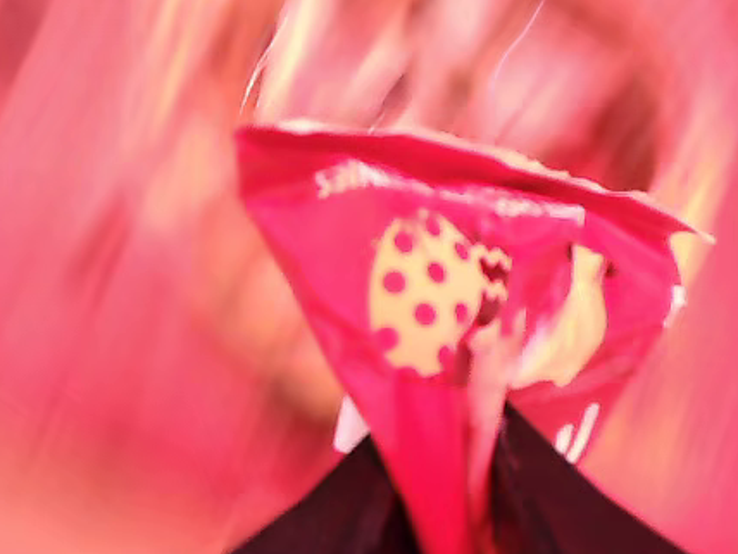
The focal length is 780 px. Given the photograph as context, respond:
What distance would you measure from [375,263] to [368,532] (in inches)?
1.30

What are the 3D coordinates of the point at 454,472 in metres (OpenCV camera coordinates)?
(0.011, 0.024, 0.098)

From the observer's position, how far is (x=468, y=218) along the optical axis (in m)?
0.109

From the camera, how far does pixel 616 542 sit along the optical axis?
3.30 inches

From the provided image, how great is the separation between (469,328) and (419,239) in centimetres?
1.4

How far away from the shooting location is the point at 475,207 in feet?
0.360

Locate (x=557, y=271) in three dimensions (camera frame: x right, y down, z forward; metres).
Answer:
(0.030, -0.001, 0.121)

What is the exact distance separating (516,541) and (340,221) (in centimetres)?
4.7

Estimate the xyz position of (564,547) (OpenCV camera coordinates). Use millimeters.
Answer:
(21, 29, 84)

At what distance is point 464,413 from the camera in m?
0.101

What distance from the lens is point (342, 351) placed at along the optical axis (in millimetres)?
102

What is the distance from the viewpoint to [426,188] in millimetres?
108

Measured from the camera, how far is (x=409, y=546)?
115 millimetres

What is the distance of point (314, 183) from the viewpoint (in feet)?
0.345

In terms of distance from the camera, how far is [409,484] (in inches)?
3.89
